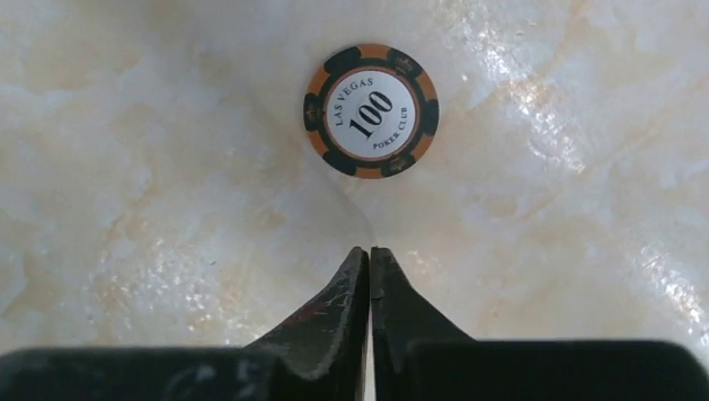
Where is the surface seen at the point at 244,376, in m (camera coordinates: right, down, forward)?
(-0.007, 0.012, 0.033)

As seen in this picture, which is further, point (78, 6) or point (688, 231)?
point (688, 231)

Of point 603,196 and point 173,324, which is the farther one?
point 173,324

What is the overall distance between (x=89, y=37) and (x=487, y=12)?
114 mm

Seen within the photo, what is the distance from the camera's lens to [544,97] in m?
0.144

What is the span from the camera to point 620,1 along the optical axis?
0.134 m

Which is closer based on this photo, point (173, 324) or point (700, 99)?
point (700, 99)

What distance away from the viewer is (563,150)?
15.0cm

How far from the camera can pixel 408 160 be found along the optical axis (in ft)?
0.498

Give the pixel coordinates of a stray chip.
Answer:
(370, 110)

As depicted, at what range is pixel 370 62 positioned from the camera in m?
0.141

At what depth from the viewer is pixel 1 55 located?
143mm

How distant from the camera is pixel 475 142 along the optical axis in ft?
0.490

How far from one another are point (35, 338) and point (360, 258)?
12.7 cm

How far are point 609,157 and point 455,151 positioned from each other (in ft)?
0.162

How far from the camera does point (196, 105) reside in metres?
0.147

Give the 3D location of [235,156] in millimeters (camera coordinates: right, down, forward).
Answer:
(-37, -14, 153)

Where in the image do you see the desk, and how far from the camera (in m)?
[76,83], 0.146 m

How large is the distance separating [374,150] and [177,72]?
0.062m
